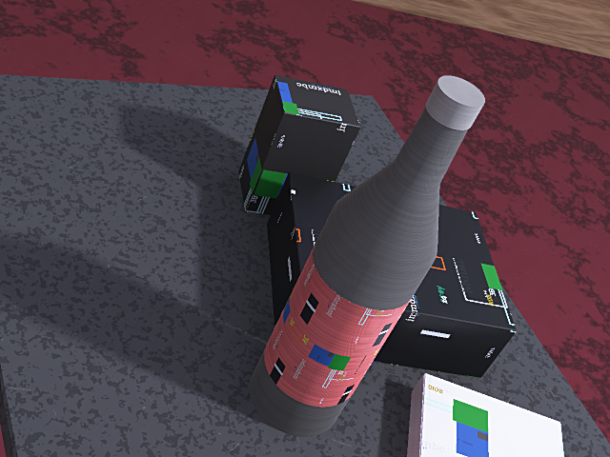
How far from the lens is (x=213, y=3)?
311.6 centimetres

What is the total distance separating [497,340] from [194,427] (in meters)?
0.271

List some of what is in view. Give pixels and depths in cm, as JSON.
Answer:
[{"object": "bottle", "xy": [361, 273], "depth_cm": 54.4}]

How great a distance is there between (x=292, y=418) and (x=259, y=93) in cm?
46.1

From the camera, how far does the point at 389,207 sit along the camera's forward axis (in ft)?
1.733

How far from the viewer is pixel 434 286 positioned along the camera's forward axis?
732 mm

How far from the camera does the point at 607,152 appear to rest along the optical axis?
3308 mm

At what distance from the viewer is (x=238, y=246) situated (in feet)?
2.588

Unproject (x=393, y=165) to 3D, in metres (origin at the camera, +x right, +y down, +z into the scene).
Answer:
(0.055, -0.039, 0.532)

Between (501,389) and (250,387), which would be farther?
(501,389)

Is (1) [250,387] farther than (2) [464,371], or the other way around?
(2) [464,371]

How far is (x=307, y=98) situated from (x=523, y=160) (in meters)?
2.395

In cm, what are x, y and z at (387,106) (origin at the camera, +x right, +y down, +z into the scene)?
(28.9, -43.0, 299.8)

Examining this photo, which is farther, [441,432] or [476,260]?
[476,260]

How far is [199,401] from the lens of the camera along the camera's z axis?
0.648 m

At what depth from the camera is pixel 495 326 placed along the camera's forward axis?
0.721 m

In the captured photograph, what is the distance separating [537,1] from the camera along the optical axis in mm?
3718

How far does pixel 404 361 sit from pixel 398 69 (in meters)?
2.604
